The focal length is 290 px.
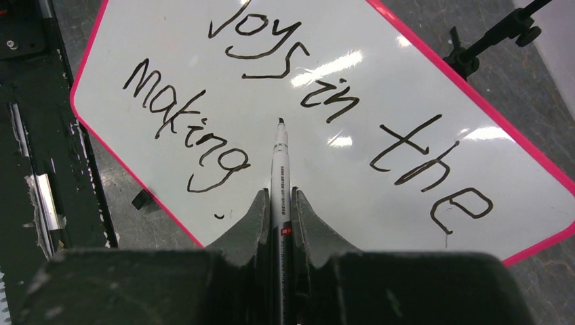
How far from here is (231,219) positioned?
1.018 feet

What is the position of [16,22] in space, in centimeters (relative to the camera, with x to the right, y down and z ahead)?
(-34.6, -18.1, 37.6)

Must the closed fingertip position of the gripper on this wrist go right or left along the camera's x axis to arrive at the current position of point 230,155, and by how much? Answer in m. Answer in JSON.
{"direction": "left", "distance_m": 0.052}

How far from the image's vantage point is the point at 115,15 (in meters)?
0.287

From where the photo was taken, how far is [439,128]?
214mm

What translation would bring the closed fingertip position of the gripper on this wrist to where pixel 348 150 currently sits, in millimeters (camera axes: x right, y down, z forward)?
(53, -27, 93)

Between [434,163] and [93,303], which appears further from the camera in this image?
[434,163]

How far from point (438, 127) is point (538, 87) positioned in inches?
16.19

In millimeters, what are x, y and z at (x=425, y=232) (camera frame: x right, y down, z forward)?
(114, 57, 239)

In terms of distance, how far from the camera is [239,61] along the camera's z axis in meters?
0.254

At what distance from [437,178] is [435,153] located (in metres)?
0.020

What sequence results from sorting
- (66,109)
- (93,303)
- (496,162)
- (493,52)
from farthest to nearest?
(493,52) > (66,109) > (496,162) > (93,303)

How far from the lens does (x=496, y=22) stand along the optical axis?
489 millimetres

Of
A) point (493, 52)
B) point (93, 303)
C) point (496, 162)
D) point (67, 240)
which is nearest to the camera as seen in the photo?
point (93, 303)

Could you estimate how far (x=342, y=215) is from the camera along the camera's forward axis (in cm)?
26.1

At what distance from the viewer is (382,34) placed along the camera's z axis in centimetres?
21.0

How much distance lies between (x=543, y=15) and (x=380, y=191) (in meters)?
0.506

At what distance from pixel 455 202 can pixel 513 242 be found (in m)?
0.050

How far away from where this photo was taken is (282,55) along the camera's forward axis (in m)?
0.239

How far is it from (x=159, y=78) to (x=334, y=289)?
12.05 inches

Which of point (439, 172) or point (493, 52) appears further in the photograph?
point (493, 52)

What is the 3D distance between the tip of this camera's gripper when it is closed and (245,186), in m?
0.146

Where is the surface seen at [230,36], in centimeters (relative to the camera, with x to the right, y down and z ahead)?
(-4.7, -10.8, 25.0)

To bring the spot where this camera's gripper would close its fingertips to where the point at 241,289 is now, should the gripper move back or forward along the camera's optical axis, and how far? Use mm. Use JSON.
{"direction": "back", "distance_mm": 102}

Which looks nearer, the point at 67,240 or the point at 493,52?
the point at 67,240

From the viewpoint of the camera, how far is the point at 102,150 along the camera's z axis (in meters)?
0.370

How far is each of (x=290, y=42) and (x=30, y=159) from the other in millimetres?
350
